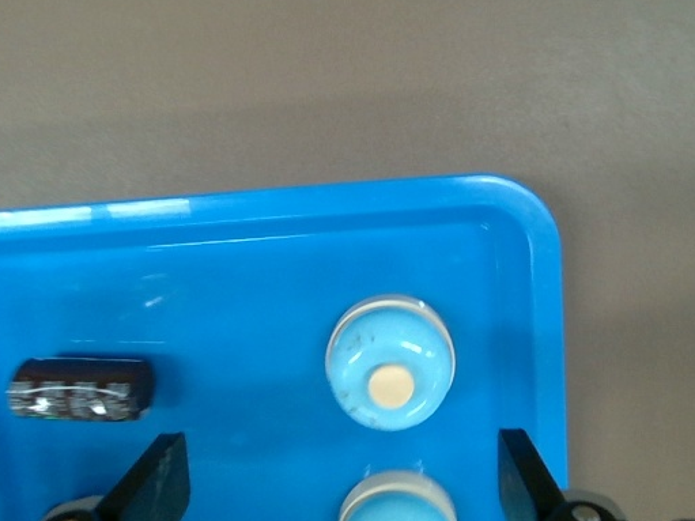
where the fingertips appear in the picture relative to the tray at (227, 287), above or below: Below
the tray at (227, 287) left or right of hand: Left
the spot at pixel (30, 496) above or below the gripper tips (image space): Below
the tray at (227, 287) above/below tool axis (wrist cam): 26mm up
